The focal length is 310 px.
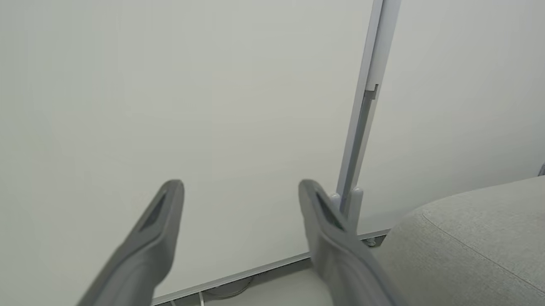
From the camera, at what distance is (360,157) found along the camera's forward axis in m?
0.769

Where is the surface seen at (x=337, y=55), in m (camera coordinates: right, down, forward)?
(0.127, -0.192, 0.621)

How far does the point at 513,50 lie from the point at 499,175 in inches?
18.87

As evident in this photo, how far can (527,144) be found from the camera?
1.195 m

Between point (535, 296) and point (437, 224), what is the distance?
154 mm

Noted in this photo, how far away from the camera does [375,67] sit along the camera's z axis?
0.690 metres

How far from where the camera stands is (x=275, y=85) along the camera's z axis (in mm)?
573

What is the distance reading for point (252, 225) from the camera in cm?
66.0

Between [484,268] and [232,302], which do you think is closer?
[484,268]

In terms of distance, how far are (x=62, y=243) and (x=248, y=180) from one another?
1.124 ft

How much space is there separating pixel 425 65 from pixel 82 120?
0.740 m

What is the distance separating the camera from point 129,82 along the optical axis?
447mm

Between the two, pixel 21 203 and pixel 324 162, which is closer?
pixel 21 203

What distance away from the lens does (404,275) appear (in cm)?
50.3

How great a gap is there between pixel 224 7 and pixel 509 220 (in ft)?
1.778

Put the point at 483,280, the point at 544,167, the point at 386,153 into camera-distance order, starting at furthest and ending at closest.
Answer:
1. the point at 544,167
2. the point at 386,153
3. the point at 483,280

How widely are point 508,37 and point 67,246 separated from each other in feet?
3.866

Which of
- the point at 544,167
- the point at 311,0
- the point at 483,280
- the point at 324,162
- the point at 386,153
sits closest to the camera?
the point at 483,280

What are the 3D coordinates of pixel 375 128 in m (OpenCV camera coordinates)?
(0.245, -0.057, 0.758)

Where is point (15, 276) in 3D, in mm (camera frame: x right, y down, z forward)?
(-414, 199, 447)

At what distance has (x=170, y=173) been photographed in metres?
0.525

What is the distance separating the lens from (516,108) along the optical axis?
1.054m

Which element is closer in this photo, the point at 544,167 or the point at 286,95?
the point at 286,95
